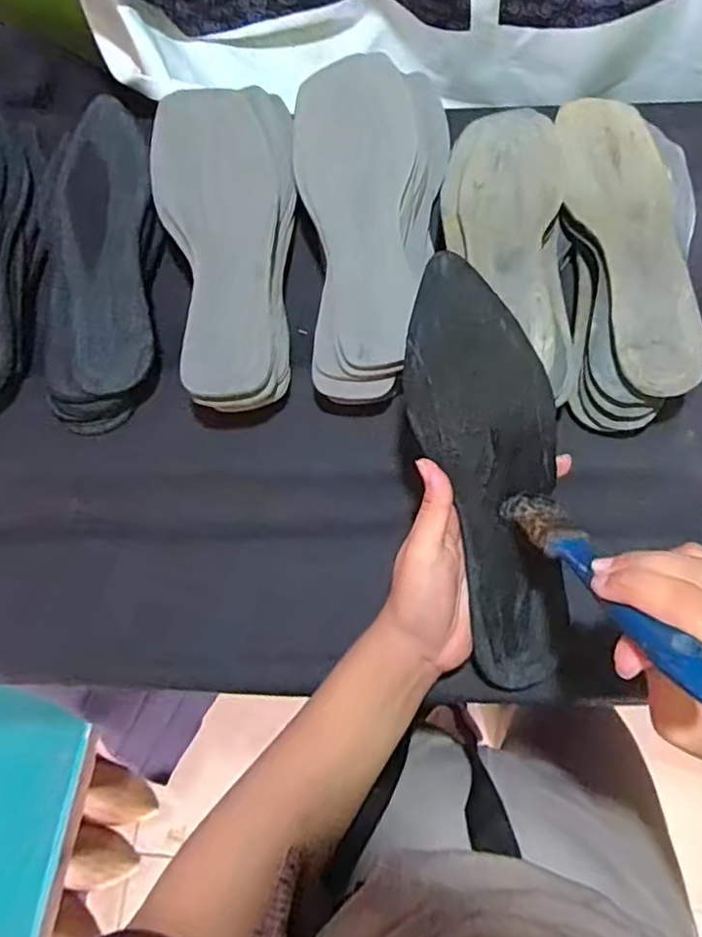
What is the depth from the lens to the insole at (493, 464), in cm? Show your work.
Edges: (435, 253), (554, 678)
True size across the line of sight ≈ 25.2 cm
Size in the image = √((554 - 435)² + (678 - 253)²) = 441 px
Focal length ≈ 620 px
Distance from the camera = focal length · true size / size in the image = 620 · 25.2 / 441 = 35.4 cm
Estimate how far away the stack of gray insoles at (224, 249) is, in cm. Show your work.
Edges: (214, 89), (234, 415)
True size across the line of sight ≈ 24.0 cm
Size in the image = √((234 - 214)² + (415 - 89)²) = 327 px
Distance from the camera = focal length · true size / size in the image = 620 · 24.0 / 327 = 45.5 cm
